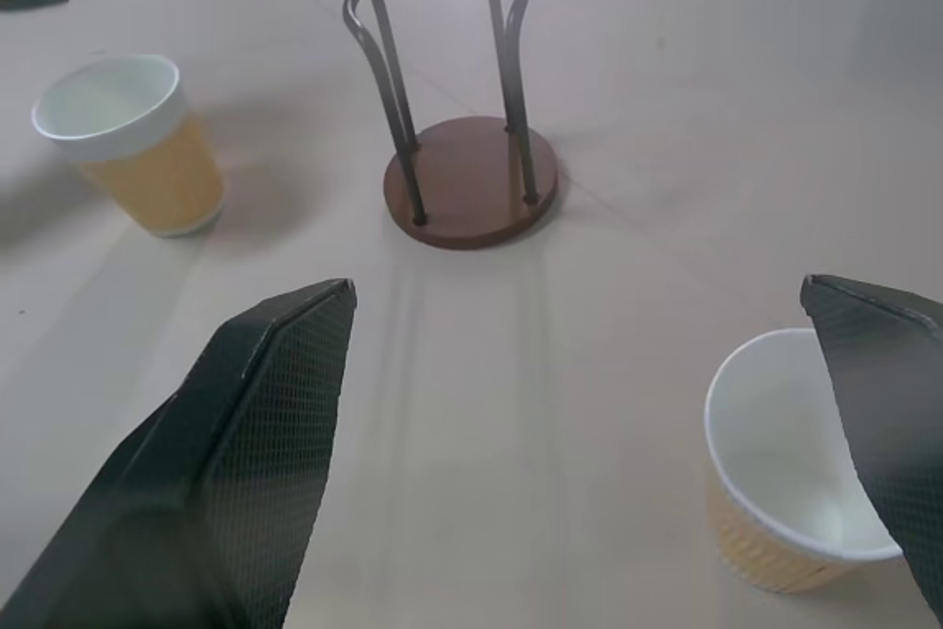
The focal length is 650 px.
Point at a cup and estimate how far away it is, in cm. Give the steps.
Position in the image: (158, 155)
Opposite edges: (99, 187), (185, 96)
Apparent size = √((185 - 99)² + (187 - 96)²) = 125 px
True size ≈ 6.8 cm
Depth = focal length · true size / apparent size = 650 · 6.8 / 125 = 35.4 cm
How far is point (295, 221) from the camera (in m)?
0.38
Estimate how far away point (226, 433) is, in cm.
6.2
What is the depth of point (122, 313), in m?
0.35
